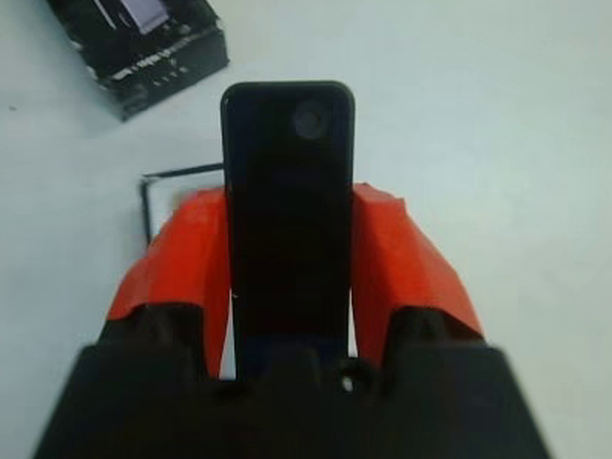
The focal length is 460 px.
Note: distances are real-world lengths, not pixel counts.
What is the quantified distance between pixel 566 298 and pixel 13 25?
0.263 metres

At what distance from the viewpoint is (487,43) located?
0.727 ft

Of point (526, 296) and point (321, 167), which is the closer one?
point (321, 167)

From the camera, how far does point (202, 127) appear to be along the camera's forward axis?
19.4 centimetres

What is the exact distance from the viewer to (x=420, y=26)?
0.221 metres

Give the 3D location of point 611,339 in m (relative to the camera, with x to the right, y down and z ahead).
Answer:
(0.120, 0.043, 0.184)

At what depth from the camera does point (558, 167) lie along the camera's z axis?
0.205 m

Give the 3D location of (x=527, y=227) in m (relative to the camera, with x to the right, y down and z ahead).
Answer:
(0.092, -0.001, 0.195)

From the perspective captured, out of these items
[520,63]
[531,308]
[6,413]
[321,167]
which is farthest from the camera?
[520,63]

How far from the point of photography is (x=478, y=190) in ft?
0.651

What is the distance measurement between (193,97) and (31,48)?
75 millimetres

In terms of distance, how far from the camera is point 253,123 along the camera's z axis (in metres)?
0.104

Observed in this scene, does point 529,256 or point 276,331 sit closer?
point 276,331

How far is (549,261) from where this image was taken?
0.629ft

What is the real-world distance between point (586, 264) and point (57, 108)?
0.229 metres

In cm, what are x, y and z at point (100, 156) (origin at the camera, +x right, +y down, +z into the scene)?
(-8.4, -3.0, 18.6)

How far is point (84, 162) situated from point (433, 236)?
0.479 feet

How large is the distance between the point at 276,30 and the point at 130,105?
0.251 feet

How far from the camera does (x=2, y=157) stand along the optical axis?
0.597 ft

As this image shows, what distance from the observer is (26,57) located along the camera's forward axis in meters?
0.196

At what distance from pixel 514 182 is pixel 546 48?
0.073m

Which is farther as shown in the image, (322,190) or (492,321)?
(492,321)

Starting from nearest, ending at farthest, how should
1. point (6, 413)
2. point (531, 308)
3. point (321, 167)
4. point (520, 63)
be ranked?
point (321, 167)
point (6, 413)
point (531, 308)
point (520, 63)
